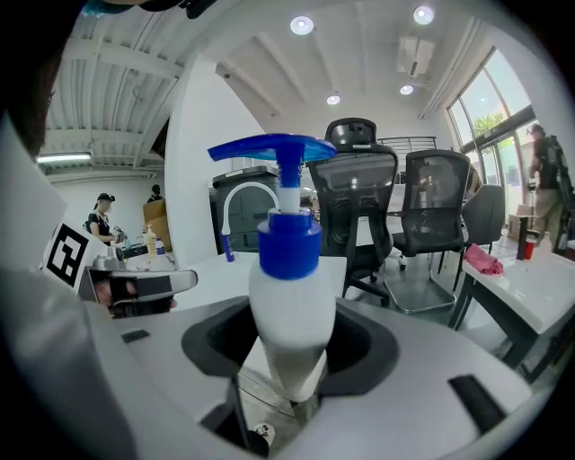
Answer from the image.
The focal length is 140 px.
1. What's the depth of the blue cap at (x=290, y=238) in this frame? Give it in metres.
0.062 metres
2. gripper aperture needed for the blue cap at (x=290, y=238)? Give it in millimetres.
32 millimetres
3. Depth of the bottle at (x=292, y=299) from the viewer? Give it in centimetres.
6.3 centimetres
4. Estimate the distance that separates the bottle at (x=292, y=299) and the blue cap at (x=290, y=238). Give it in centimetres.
3.1 centimetres
